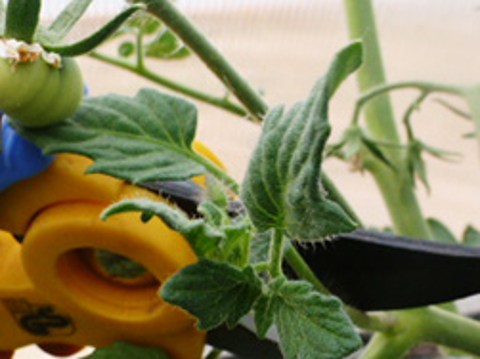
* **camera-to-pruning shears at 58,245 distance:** 205 mm
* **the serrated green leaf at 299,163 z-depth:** 162 mm
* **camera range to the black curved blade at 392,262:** 200 mm
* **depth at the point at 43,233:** 204 mm
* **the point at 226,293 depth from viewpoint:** 171 mm
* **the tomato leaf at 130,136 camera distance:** 179 mm
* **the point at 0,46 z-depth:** 165 mm
